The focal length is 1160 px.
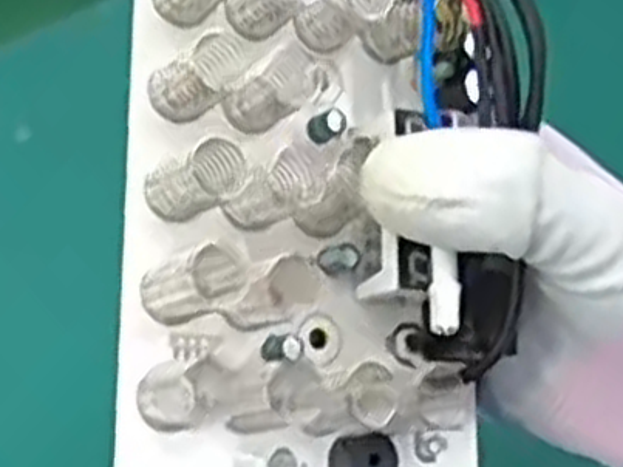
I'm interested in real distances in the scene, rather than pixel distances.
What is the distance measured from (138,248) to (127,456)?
4.3cm

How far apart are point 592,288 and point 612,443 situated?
0.171 ft

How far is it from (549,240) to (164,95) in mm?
87

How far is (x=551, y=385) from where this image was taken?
28.0cm

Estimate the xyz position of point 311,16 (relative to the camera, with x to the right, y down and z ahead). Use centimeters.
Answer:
(0.0, -5.1, 27.2)

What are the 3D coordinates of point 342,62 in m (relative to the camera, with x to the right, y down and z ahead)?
(0.007, -0.040, 0.275)

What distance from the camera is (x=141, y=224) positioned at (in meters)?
0.245

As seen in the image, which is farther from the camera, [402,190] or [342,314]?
[342,314]

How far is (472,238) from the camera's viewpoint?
240mm

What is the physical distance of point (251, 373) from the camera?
9.88 inches

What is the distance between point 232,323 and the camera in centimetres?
25.0

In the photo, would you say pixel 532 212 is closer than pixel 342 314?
Yes

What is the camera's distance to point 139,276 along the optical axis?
0.244 meters

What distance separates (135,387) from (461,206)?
77 mm

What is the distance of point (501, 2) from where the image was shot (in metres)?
0.262

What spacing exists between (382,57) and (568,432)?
101mm

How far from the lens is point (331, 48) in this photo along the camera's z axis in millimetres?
274

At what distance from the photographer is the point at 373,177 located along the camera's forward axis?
24.1 cm

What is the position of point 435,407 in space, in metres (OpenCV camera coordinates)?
(0.029, 0.040, 0.271)

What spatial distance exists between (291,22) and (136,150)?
1.92 inches
